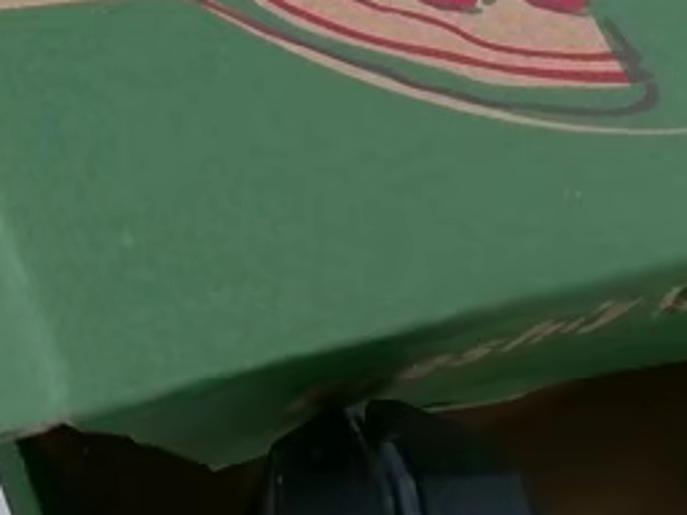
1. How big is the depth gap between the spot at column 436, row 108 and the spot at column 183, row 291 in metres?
0.021 metres.
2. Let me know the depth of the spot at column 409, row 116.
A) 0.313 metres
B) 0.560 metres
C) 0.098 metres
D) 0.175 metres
C)
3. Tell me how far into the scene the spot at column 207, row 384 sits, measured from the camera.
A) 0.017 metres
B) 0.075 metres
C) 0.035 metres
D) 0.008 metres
B)
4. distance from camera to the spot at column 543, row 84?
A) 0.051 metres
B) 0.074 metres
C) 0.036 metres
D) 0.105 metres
D)
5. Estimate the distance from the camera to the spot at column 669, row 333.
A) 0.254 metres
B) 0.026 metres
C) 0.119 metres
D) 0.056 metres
C)
